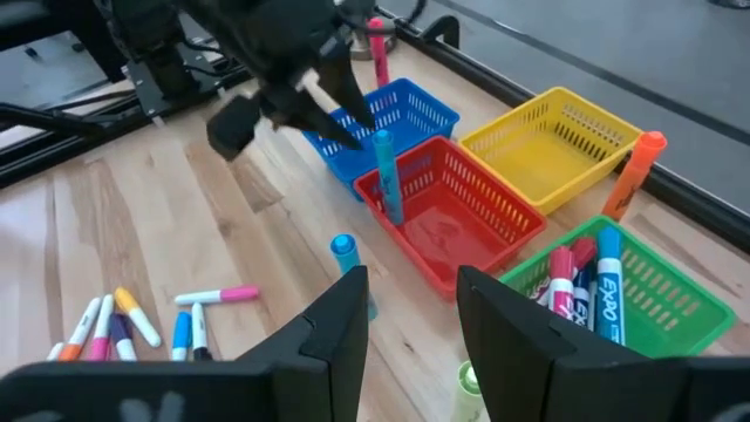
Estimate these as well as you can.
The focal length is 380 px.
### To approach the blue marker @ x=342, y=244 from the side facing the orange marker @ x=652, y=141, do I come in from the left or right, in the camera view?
Right

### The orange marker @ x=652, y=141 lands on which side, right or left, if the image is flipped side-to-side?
Left

